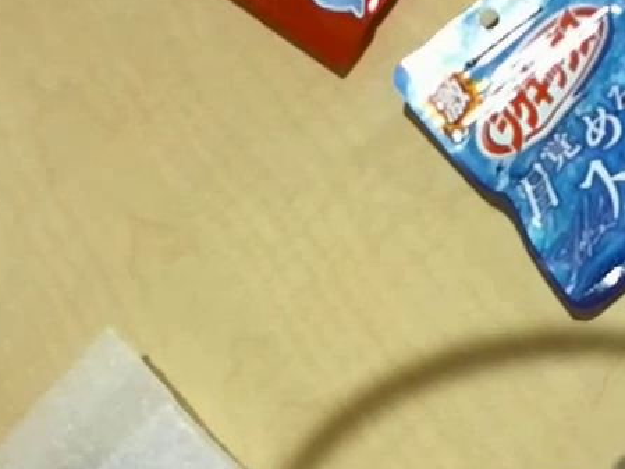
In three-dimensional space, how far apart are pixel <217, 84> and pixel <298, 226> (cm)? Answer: About 8.1 centimetres.
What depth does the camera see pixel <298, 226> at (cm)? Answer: Maybe 41.4 centimetres.
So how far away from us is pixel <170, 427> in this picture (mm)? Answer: I'd say 376 millimetres.
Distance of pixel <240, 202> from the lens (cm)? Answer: Maybe 43.2 centimetres.
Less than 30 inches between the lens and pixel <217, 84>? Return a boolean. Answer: True
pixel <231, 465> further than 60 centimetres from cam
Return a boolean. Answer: False
